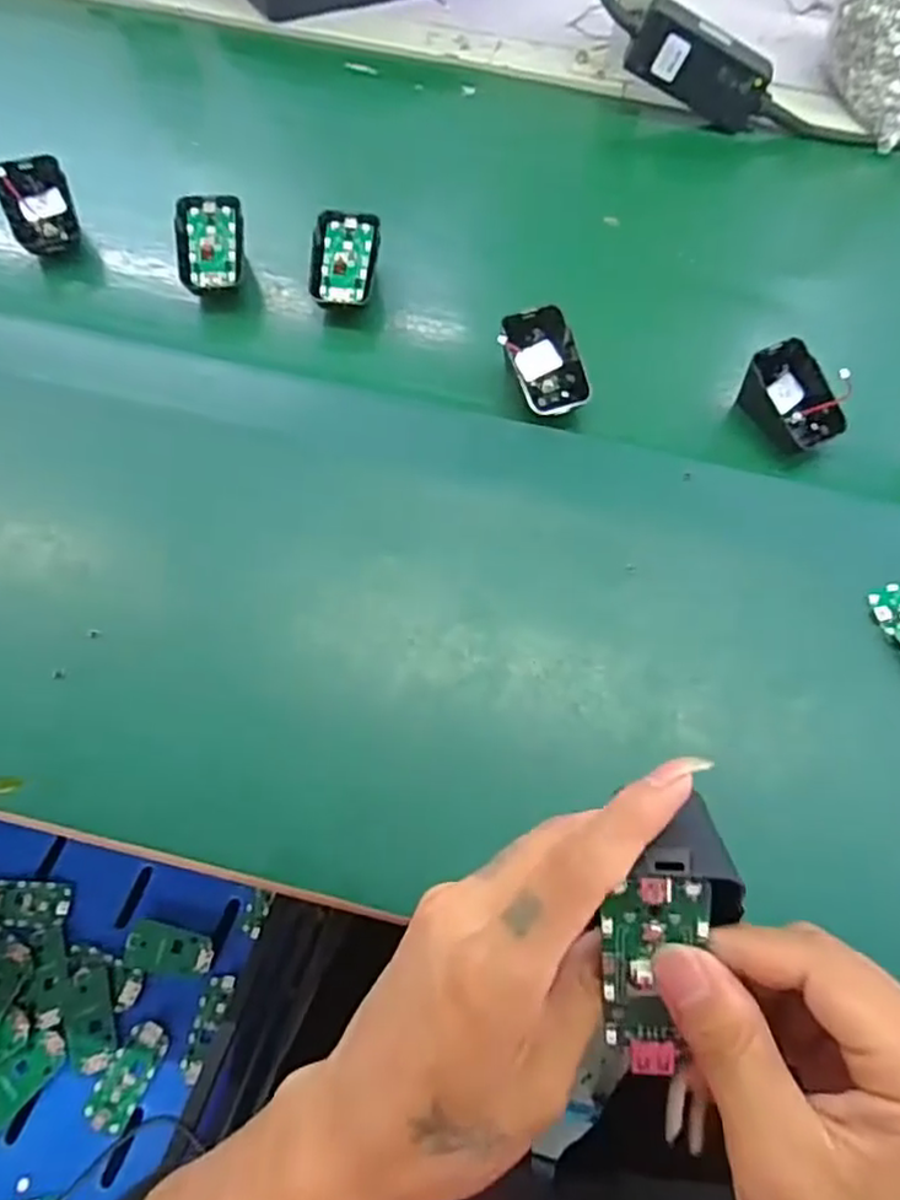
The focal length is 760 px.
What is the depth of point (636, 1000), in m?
0.222
